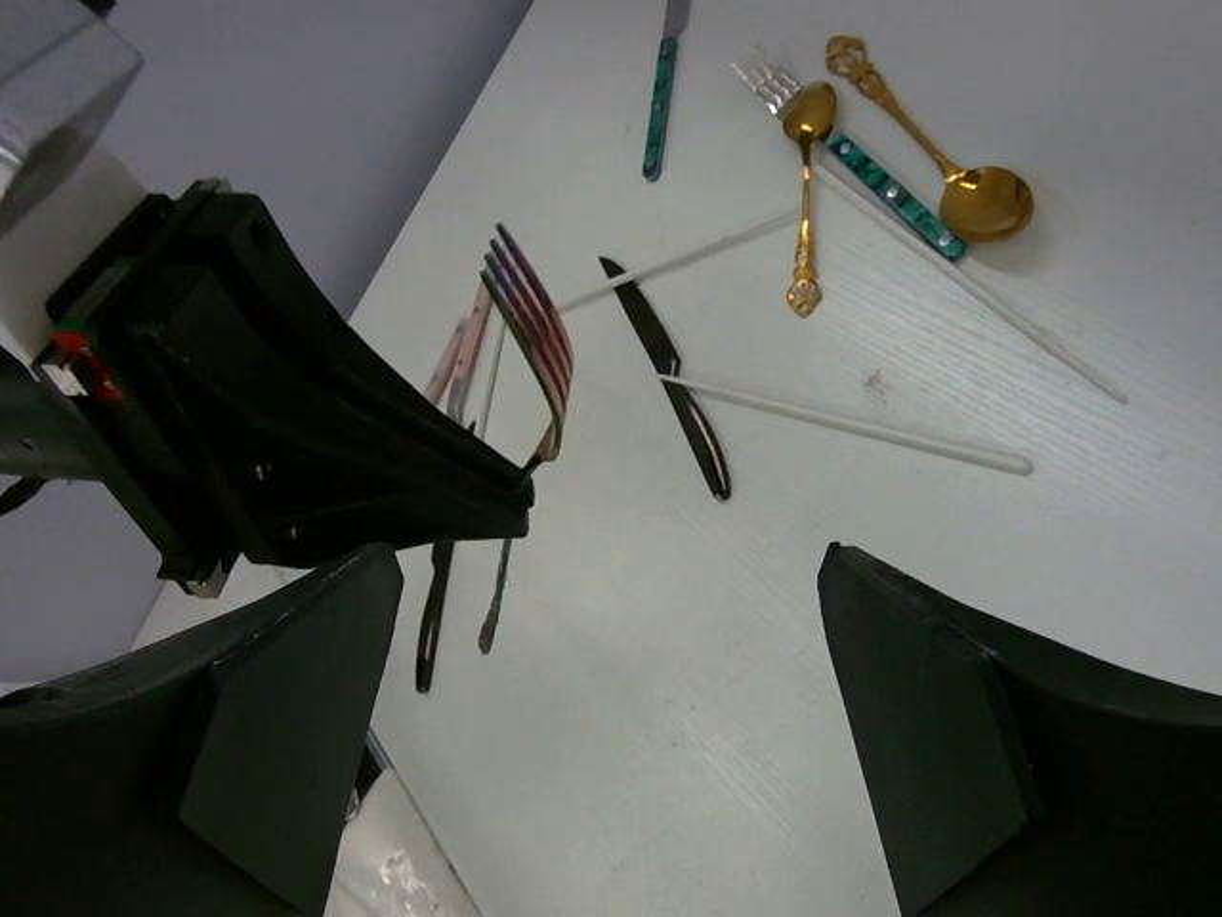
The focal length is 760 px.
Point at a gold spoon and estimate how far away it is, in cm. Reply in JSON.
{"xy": [812, 109], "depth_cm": 48.1}
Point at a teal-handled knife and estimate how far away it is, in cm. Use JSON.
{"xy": [663, 71], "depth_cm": 56.7}
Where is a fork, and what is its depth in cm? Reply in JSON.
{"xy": [770, 81], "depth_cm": 51.7}
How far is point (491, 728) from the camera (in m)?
0.542
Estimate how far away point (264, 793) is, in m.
0.094
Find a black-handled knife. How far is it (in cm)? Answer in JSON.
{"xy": [659, 348], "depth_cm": 52.2}
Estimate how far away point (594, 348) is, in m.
0.558
